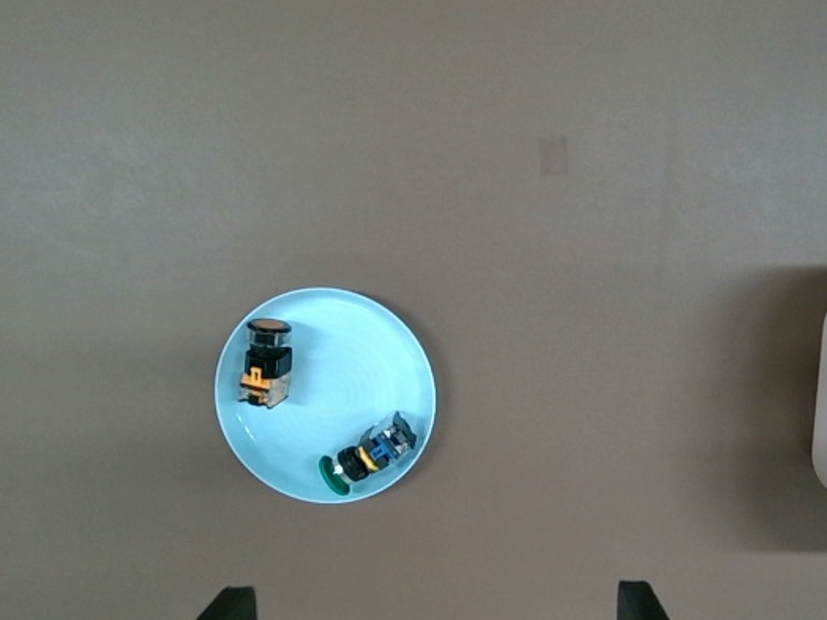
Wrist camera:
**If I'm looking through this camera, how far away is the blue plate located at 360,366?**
Roughly 52.3 centimetres.

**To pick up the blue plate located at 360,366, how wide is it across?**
Roughly 18.5 centimetres.

